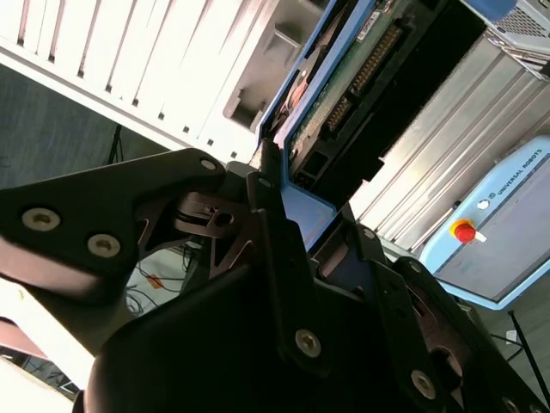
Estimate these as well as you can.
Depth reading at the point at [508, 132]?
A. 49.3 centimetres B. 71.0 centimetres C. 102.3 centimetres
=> A.
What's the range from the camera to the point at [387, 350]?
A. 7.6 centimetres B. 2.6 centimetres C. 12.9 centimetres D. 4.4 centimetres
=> A.
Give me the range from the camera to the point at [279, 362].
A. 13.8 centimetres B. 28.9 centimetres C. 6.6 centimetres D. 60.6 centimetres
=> C.
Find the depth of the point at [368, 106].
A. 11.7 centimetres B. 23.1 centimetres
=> A.
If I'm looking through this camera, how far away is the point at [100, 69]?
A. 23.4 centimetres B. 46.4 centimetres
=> B.
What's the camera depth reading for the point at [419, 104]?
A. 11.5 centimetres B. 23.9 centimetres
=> A.
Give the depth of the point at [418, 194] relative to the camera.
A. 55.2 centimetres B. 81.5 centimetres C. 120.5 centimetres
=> A.
